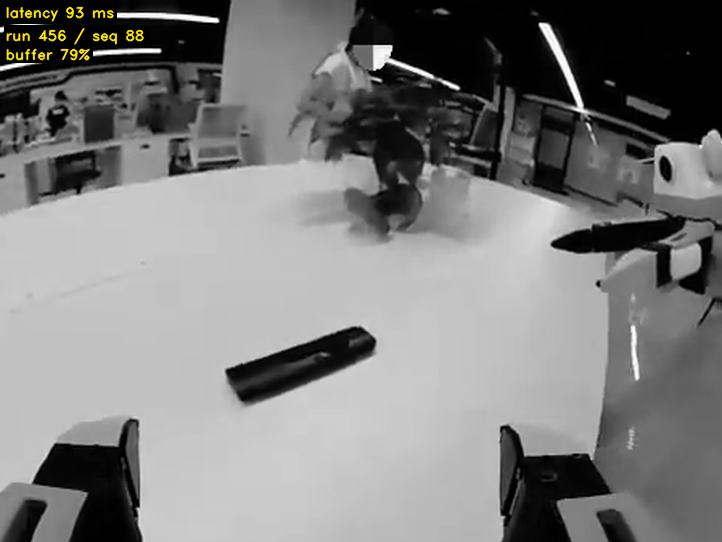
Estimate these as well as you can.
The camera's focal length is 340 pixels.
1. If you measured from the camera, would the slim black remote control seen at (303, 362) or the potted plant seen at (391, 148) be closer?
the slim black remote control
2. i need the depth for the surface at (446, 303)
~18.1 in
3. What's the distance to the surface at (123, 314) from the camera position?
~12.9 in
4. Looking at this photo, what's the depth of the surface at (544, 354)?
~14.7 in
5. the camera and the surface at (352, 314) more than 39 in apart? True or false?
false
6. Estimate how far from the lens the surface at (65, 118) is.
~112.9 in
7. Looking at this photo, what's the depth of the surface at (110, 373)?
~9.8 in
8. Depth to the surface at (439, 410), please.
~11.3 in
